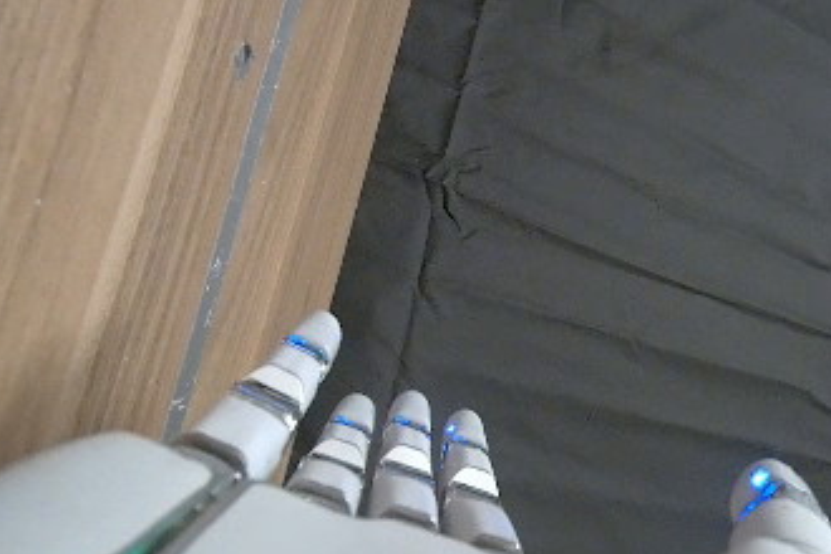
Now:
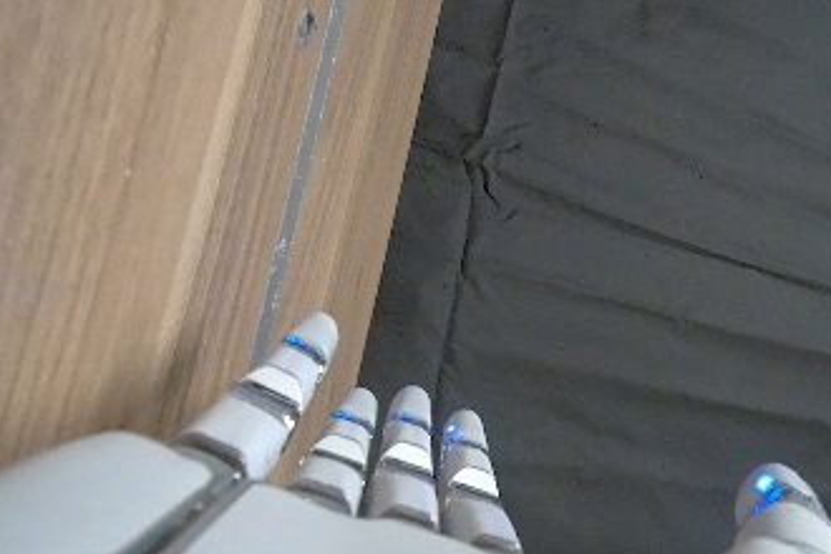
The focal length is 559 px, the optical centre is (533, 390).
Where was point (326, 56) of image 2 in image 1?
[266, 84]
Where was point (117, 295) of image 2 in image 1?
[24, 318]
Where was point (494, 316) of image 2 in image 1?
[451, 333]
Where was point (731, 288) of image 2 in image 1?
[684, 313]
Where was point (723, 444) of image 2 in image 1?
[674, 464]
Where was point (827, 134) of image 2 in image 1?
[777, 169]
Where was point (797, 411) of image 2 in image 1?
[744, 434]
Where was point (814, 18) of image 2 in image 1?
[766, 60]
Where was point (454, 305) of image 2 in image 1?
[411, 322]
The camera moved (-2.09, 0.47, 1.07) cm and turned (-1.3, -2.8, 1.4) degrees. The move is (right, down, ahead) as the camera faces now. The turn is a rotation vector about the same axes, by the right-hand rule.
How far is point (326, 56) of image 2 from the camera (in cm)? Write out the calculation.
In image 1: (266, 84)
Lens distortion: small, but non-square pixels can throw off triangulation
Estimated depth ≈ 25.1 cm
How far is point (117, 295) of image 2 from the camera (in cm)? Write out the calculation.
In image 1: (24, 318)
Lens distortion: small
With the camera's turn undone = (24, 318) rotated by (1.3, 2.8, -1.4) degrees = (69, 320)
Disparity in x = 69 - 117 = -48 px
Pixels from centre = 69 - 533 = -464 px
Depth = (focal length * move right - pixels from centre * move ahead) / disparity = (559 * (-2.09) - (-464) * 1.07) / (-48) = (-1168.31 - (-496.48)) / (-48) = -671.83 / (-48) = 14.0 cm
